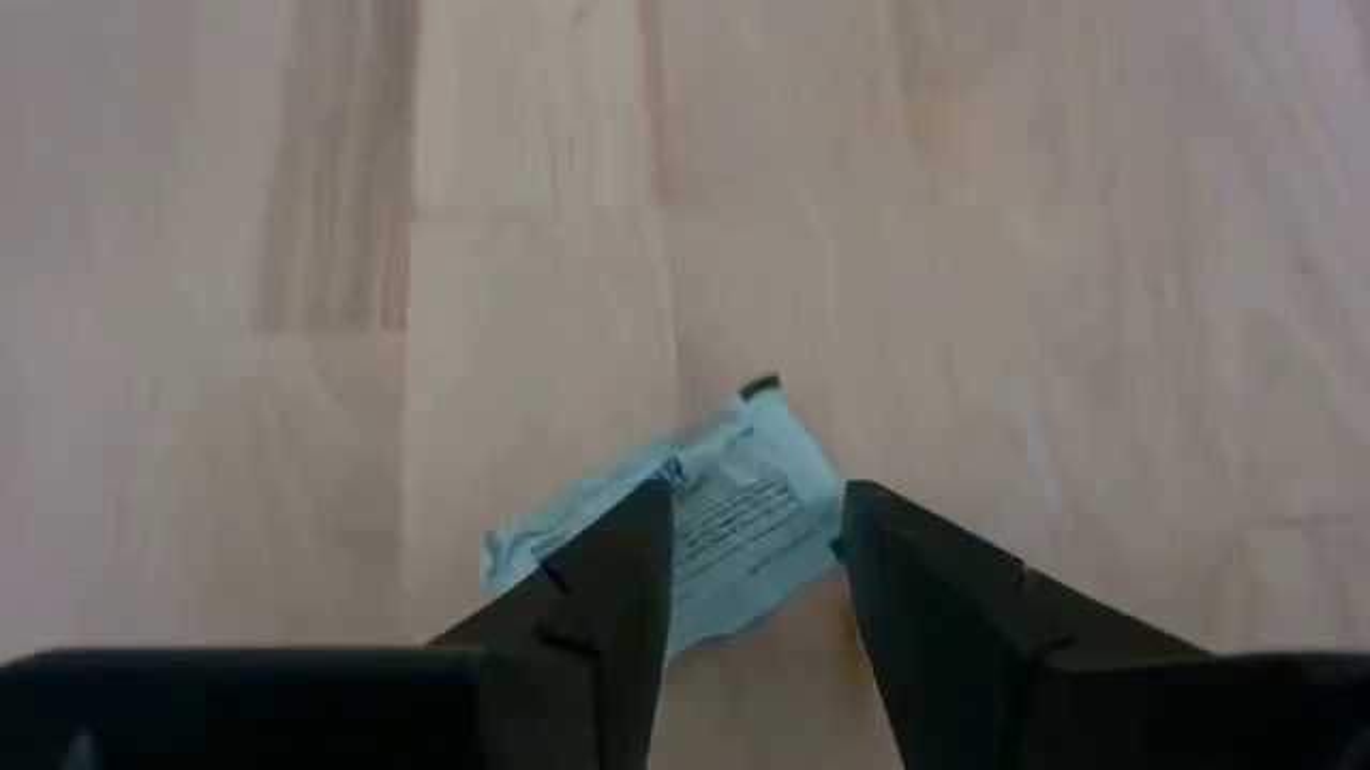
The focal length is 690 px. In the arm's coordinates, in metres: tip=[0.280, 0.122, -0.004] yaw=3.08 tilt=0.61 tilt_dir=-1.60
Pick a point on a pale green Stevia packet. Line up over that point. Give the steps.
Pale green Stevia packet: pixel (690, 520)
Spot straight below the gripper: (752, 508)
Error right in the picture ≈ -0.010 m
Error up in the picture ≈ -0.002 m
Picture right, in the arm's axes = (cos(yaw), sin(yaw)) = (cos(3.08), sin(3.08)) = (-0.998, 0.062)
Picture up, in the arm's axes = (-sin(yaw), cos(yaw)) = (-0.062, -0.998)
Move = error right × picture right + error up × picture up = -0.010 × (-0.998, 0.062) + (-0.002) × (-0.062, -0.998) = (0.010, 0.001) m
Goal = tip + move = (0.280, 0.122) + (0.010, 0.001) = (0.290, 0.123) m
Distance to move = √(0.010² + 0.001²) = 0.010 m
Lined up before moving (within 0.02 m)? 0.010 < 0.02, so yes
